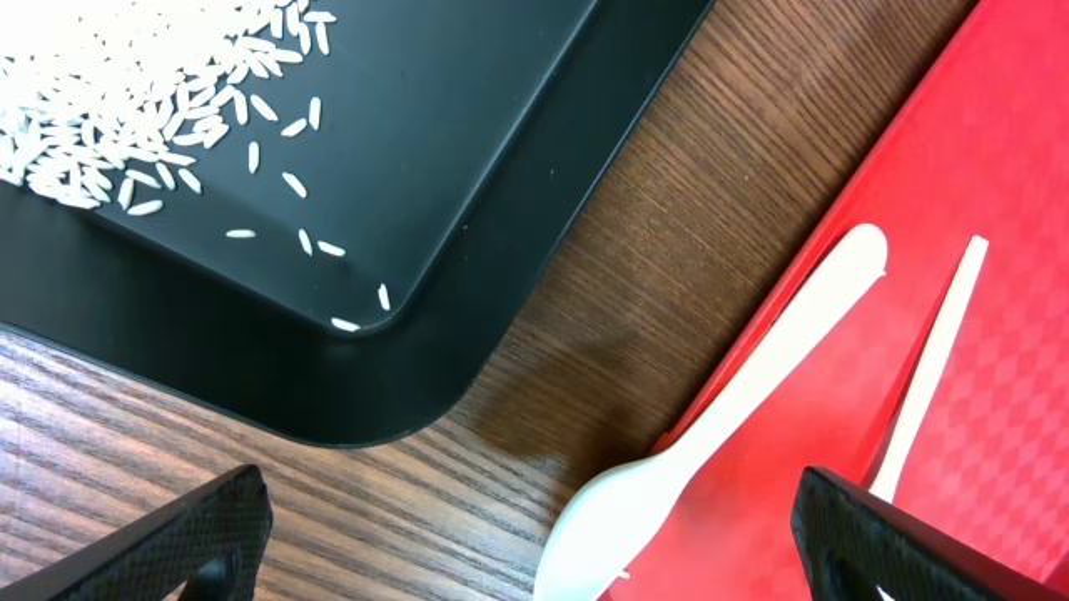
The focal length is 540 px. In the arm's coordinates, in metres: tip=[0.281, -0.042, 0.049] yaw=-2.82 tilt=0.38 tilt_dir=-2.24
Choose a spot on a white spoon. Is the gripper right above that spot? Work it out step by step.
White spoon: at (610, 520)
Where the gripper would land: (462, 368)
Offset right in the picture ≈ 0.034 m
Offset up in the picture ≈ -0.038 m
Picture right, in the arm's axes = (cos(yaw), sin(yaw)) = (cos(-2.82), sin(-2.82)) = (-0.949, -0.316)
Picture up, in the arm's axes = (-sin(yaw), cos(yaw)) = (0.316, -0.949)
Move = offset right × picture right + offset up × picture up = 0.034 × (-0.949, -0.316) + (-0.038) × (0.316, -0.949) = (-0.044, 0.025) m
Goal = tip + move = (0.281, -0.042) + (-0.044, 0.025) = (0.237, -0.017) m
Distance to move = √((-0.044)² + 0.025²) = 0.051 m
Lined up (within 0.02 m)? 0.051 ≥ 0.02, so no
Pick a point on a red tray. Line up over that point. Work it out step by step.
Red tray: at (962, 174)
Where the gripper would land: (462, 368)
Offset right in the picture ≈ 0.178 m
Offset up in the picture ≈ 0.056 m
Picture right, in the arm's axes = (cos(yaw), sin(yaw)) = (cos(-2.82), sin(-2.82)) = (-0.949, -0.316)
Picture up, in the arm's axes = (-sin(yaw), cos(yaw)) = (0.316, -0.949)
Move = offset right × picture right + offset up × picture up = 0.178 × (-0.949, -0.316) + 0.056 × (0.316, -0.949) = (-0.151, -0.109) m
Goal = tip + move = (0.281, -0.042) + (-0.151, -0.109) = (0.130, -0.151) m
Distance to move = √((-0.151)² + (-0.109)²) = 0.186 m
Already lined up (within 0.02 m)? 0.186 ≥ 0.02, so no
